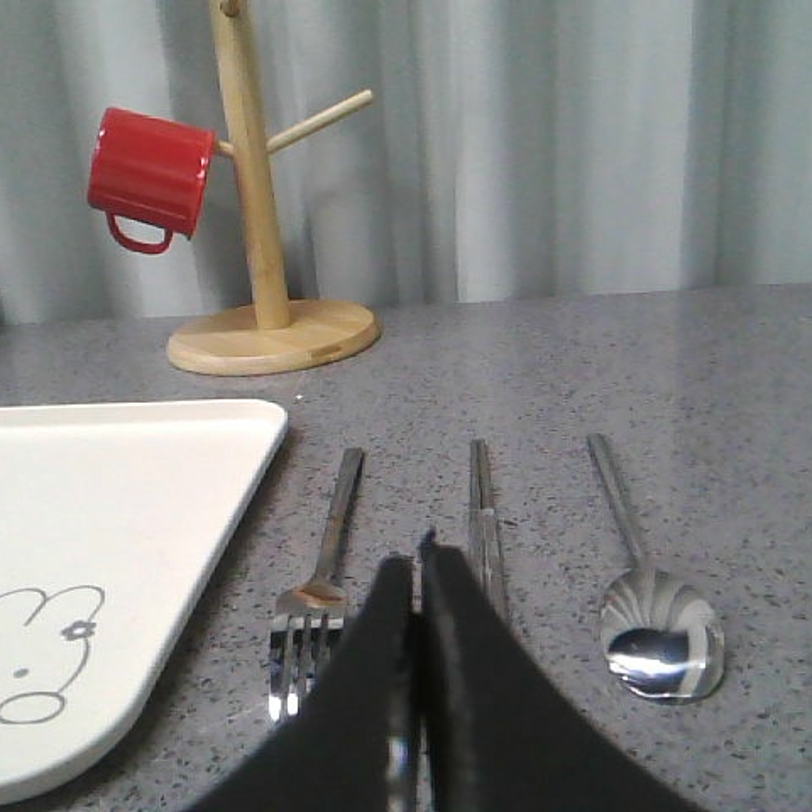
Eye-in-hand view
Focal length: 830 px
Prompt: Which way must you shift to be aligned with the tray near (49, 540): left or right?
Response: left

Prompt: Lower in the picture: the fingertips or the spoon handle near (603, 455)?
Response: the fingertips

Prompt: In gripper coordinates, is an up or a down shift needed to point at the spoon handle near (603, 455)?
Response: down

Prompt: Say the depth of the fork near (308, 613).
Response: 26 cm

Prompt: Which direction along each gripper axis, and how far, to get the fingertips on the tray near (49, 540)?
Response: left: 15 cm, down: 11 cm, forward: 21 cm

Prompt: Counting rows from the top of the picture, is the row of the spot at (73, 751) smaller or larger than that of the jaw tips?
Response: larger

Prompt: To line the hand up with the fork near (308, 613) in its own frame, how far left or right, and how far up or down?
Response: left: 4 cm, down: 9 cm

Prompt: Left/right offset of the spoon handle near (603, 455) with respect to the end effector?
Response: right: 9 cm

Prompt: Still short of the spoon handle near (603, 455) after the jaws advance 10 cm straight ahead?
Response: yes

